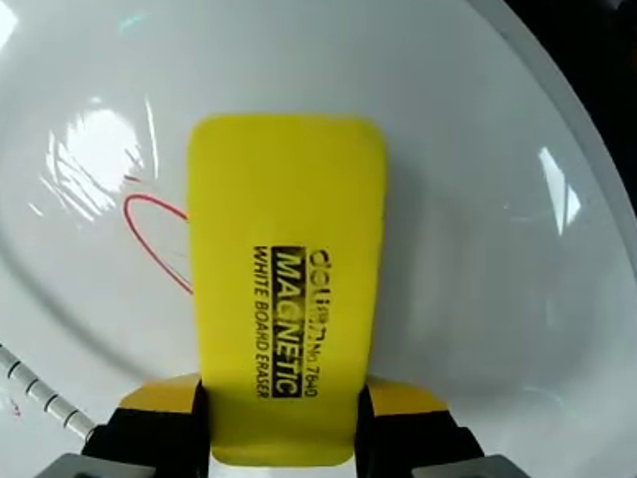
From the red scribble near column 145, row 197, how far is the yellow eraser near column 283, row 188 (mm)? approximately 60 mm
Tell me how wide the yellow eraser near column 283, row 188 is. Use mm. approximately 44 mm
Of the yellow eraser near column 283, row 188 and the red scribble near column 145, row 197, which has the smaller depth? the yellow eraser
